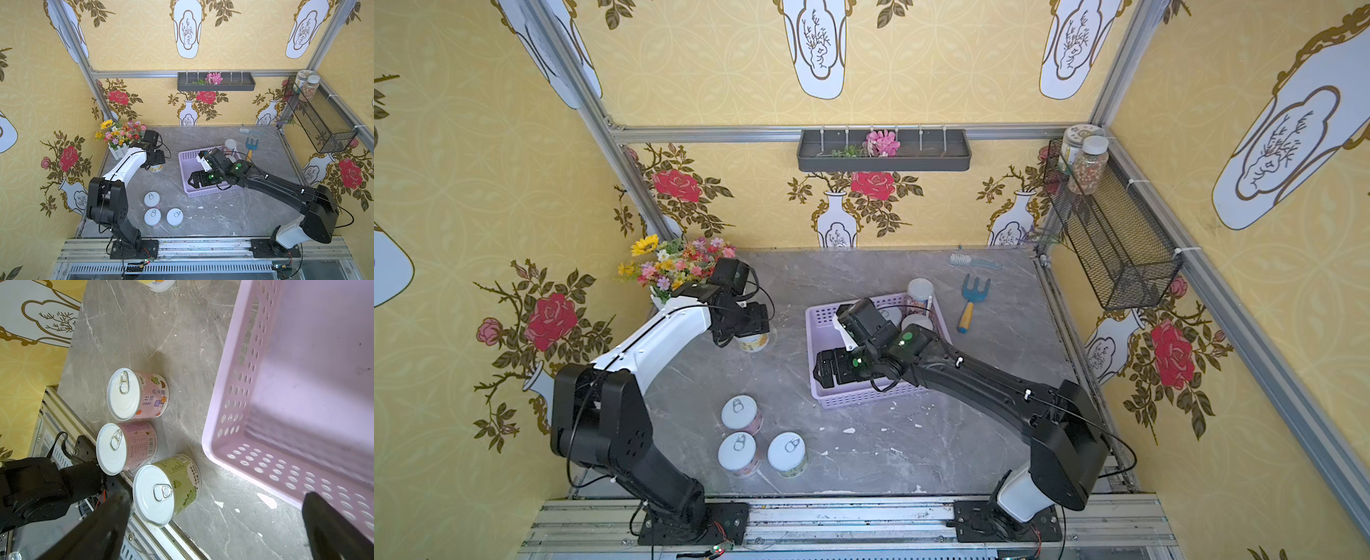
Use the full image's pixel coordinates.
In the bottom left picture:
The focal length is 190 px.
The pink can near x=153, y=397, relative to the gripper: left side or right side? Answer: Left
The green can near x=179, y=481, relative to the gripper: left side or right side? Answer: Left
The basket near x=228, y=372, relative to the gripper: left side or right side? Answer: Right
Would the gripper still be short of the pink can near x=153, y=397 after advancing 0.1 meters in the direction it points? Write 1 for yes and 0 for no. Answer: 1
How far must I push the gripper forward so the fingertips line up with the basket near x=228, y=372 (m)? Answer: About 0.111 meters
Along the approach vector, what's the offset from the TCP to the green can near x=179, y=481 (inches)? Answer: About 4.3 inches
